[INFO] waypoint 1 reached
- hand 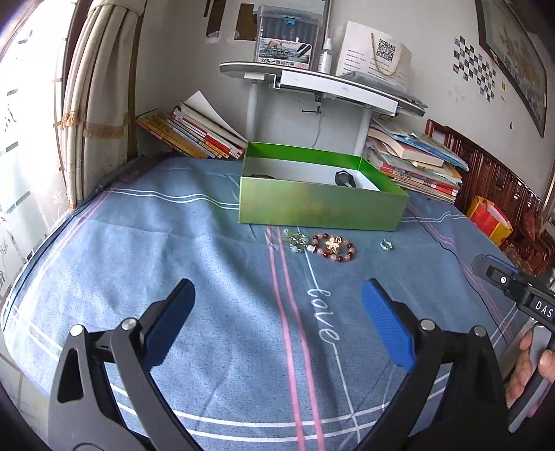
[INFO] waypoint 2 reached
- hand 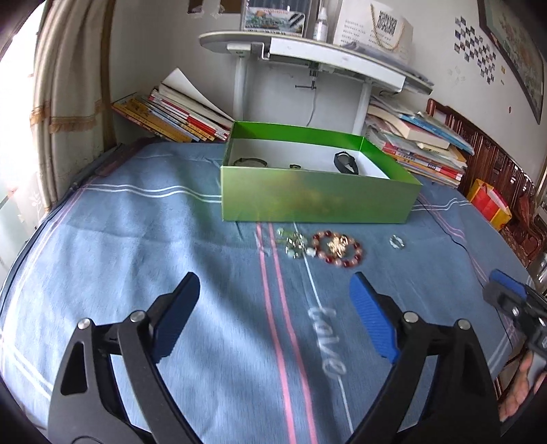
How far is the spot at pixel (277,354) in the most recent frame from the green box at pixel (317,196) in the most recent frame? Around 0.172 m
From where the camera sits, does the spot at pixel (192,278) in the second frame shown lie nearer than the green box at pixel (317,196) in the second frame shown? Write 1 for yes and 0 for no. 1
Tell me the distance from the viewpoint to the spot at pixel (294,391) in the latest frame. Around 0.111 m
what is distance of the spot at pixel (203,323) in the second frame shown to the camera Around 0.147 m
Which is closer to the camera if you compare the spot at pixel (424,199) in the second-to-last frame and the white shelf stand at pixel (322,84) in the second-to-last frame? The white shelf stand at pixel (322,84) in the second-to-last frame
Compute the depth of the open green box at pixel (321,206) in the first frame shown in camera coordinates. Around 0.302 m
